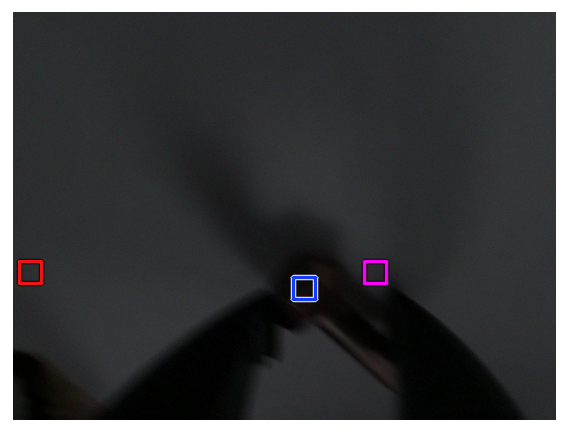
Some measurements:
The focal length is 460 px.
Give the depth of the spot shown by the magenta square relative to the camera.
11.6cm
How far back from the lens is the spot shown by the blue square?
11.5cm
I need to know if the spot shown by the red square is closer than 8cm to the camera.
No
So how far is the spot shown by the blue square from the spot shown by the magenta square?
1.9cm
